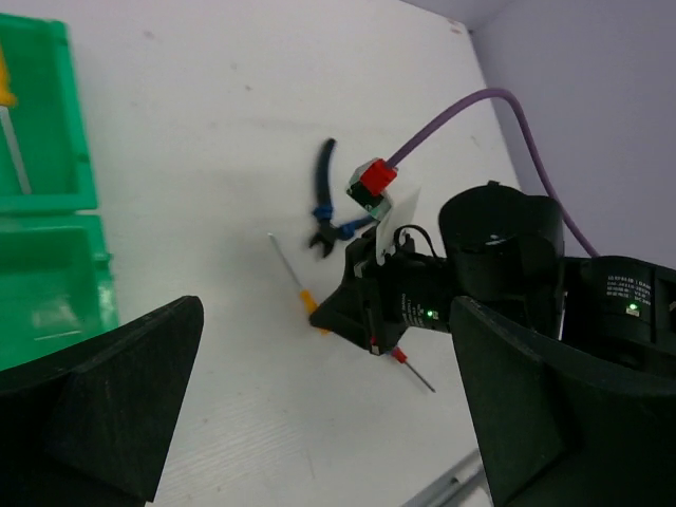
<question>Depth reading at the spot at pixel (x=2, y=303)? Roughly is fine. Tell me briefly.</question>
<answer>Maybe 284 millimeters.</answer>
<question>Quick check: how far is the spot at pixel (x=252, y=202) from the spot at pixel (x=525, y=38)? Roughly is fine. Tell me briefly.</question>
<answer>About 667 millimeters, straight-line.</answer>
<question>How much is the distance from the spot at pixel (x=2, y=303) to the spot at pixel (x=305, y=373)? Roughly is fine. Tell me briefly.</question>
<answer>Approximately 253 millimeters.</answer>
<question>Tell me how far it is between the spot at pixel (x=299, y=419) and the spot at pixel (x=16, y=375). Roughly is fine. Tell me briefly.</question>
<answer>Around 347 millimeters.</answer>
<question>The spot at pixel (x=16, y=375) closer than 40 millimeters to the lens?</question>
<answer>no</answer>
<question>How far away from the viewer does the spot at pixel (x=299, y=419) sit? Roughly is fine. Tell me briefly.</question>
<answer>Maybe 398 millimeters.</answer>
